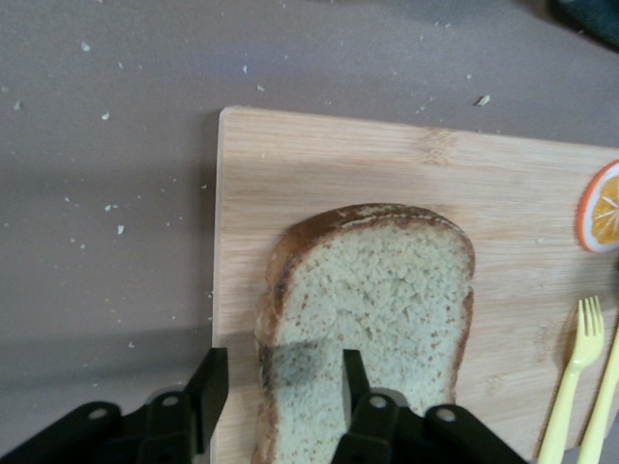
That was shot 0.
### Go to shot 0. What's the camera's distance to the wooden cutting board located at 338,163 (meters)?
0.164

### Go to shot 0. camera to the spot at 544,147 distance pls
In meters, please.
0.196

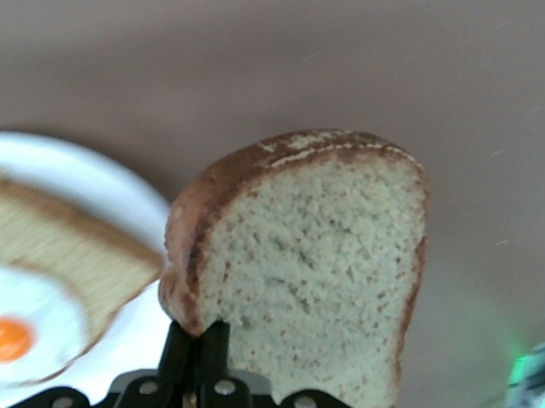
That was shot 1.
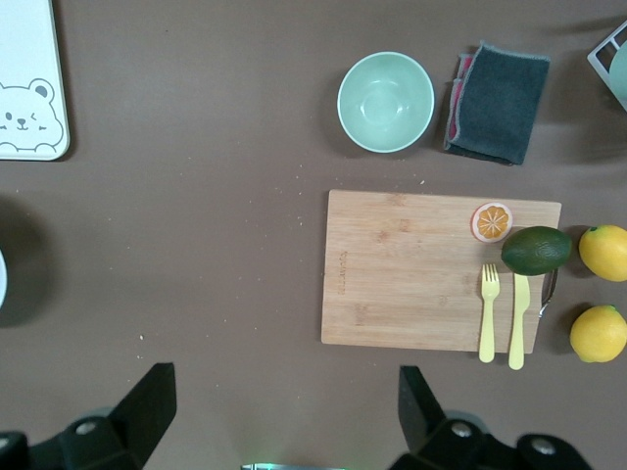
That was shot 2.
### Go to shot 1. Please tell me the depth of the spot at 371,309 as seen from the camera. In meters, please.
0.193

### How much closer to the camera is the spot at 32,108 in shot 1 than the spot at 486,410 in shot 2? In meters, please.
0.362

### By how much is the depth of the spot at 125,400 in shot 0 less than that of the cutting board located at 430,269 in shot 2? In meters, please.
0.378

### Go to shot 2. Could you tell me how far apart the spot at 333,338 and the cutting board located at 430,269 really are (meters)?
0.181

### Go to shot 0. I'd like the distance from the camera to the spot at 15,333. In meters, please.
0.153

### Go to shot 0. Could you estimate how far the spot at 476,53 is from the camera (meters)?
0.183

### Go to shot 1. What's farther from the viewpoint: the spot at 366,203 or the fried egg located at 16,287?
fried egg located at 16,287

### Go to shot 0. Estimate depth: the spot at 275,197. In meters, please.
0.160

